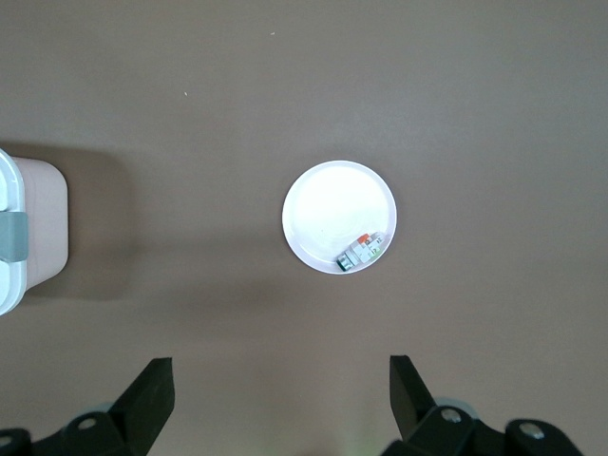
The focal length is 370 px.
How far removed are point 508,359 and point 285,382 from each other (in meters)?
0.398

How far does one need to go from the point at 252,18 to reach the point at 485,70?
380 mm

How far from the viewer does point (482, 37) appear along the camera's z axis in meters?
0.573

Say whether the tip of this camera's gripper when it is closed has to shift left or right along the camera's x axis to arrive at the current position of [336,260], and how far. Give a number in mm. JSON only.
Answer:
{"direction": "right", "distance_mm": 62}

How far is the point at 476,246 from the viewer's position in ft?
2.026

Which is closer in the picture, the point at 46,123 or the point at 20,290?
the point at 20,290

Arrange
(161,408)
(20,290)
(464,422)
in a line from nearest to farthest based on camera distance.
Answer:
(464,422) → (161,408) → (20,290)

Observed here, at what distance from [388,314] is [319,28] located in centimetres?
48.3

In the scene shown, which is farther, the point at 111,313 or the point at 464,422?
the point at 111,313

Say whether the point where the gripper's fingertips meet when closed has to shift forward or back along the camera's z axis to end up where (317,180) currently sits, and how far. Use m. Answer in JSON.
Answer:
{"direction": "forward", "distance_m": 0.437}

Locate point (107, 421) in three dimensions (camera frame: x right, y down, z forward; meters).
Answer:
(-0.057, 0.055, 0.105)

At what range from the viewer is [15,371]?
26.04 inches

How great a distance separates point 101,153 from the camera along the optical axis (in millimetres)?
608

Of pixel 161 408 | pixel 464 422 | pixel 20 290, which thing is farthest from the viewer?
pixel 20 290

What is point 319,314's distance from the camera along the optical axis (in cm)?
63.9

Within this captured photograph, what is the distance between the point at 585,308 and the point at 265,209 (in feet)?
1.890

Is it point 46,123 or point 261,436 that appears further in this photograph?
point 261,436

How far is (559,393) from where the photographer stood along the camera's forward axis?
650mm

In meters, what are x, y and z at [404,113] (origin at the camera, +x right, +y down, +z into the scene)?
(0.158, -0.187, 0.591)

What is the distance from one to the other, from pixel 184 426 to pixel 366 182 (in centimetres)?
54.8

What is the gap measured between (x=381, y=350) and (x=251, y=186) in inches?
14.26

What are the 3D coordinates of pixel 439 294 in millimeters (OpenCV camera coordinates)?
(229, 111, 630)

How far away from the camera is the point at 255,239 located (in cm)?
62.3

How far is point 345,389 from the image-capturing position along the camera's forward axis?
0.657 m

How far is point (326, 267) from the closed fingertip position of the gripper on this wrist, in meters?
0.453

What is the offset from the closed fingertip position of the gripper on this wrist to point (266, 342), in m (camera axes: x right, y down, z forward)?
(-0.059, 0.139, 0.483)

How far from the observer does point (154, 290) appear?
638 mm
